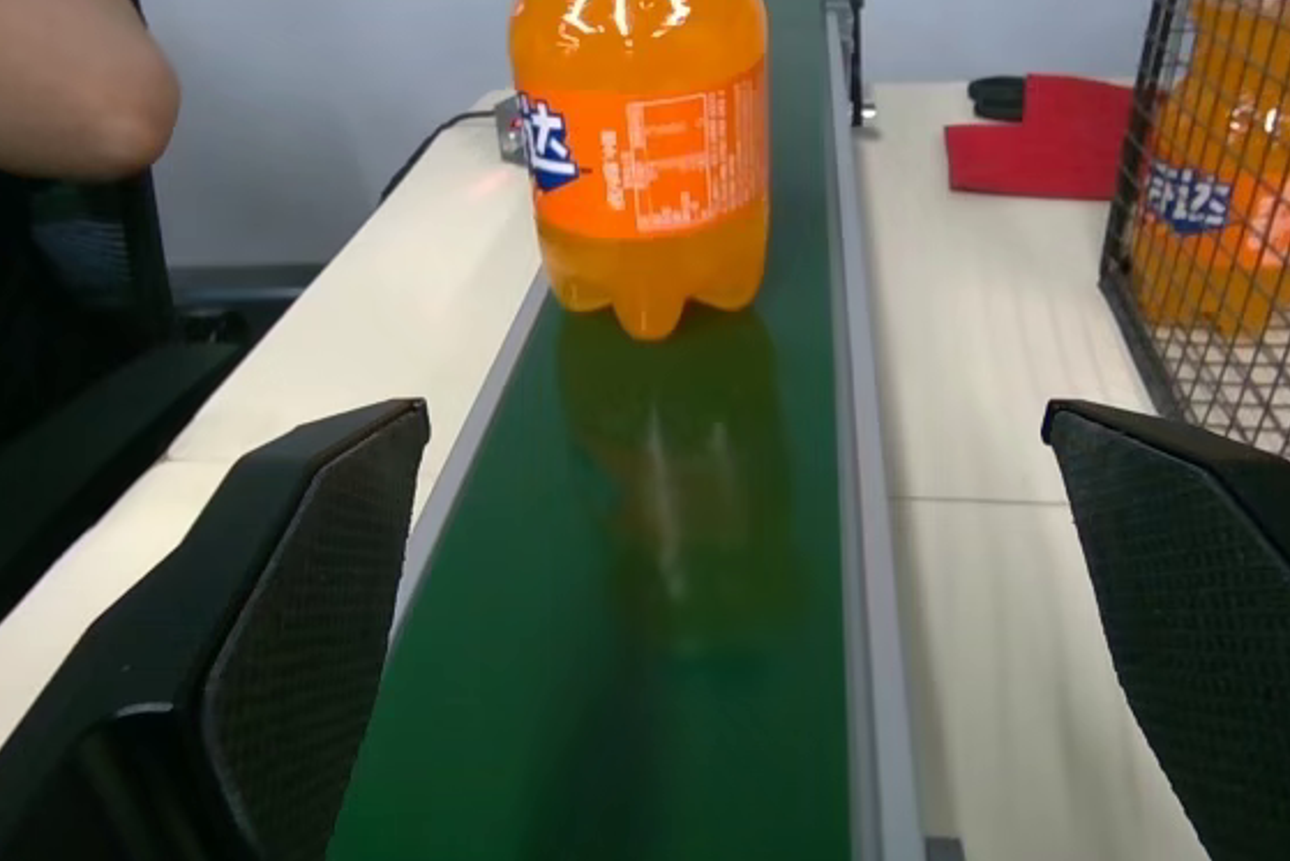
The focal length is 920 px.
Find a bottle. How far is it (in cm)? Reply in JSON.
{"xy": [633, 98], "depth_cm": 21.6}
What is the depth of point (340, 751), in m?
0.07
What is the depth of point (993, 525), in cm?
27.1
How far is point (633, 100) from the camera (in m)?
0.22
